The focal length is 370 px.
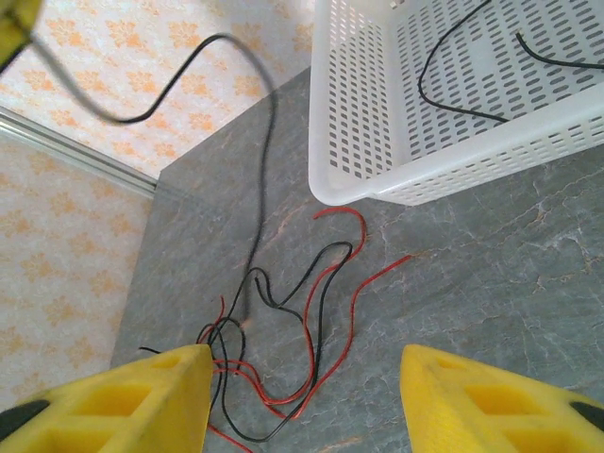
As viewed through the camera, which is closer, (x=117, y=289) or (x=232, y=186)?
(x=232, y=186)

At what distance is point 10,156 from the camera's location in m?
0.731

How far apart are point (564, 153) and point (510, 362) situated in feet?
0.506

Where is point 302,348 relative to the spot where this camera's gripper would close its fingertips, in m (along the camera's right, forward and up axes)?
(-0.004, 0.294, -0.096)

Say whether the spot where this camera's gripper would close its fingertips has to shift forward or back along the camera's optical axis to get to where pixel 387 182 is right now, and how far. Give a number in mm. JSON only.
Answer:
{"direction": "forward", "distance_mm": 156}

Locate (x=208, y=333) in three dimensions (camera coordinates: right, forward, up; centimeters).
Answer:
(-13.5, 51.0, -15.3)

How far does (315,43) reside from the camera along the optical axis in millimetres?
384

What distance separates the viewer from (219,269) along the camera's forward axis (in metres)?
0.551

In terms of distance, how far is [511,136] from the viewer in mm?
202

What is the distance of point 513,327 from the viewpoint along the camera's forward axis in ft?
0.855

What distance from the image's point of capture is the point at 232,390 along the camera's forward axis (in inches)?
17.15

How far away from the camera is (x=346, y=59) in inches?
15.54

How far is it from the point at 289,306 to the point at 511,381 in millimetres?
363

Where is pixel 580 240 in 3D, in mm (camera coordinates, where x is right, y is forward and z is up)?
(190, 252, -12)

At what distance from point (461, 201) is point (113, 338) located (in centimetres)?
76.3

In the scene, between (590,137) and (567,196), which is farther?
(567,196)

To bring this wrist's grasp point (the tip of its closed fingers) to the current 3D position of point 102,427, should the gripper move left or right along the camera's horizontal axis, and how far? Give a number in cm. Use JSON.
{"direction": "left", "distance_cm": 3.3}

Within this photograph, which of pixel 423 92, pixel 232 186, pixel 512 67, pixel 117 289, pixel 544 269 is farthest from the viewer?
pixel 117 289

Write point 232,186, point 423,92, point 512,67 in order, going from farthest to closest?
1. point 232,186
2. point 423,92
3. point 512,67

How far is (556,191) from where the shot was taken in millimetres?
274

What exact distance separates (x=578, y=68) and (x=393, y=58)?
7.98 inches

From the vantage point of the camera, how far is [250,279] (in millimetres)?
490

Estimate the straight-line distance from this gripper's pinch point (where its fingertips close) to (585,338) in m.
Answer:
0.227

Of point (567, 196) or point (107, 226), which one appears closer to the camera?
point (567, 196)

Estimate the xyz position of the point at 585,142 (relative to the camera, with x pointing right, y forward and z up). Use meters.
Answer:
(0.190, 0.248, 0.055)

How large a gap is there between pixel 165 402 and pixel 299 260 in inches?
14.73

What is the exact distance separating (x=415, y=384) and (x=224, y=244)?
20.00 inches
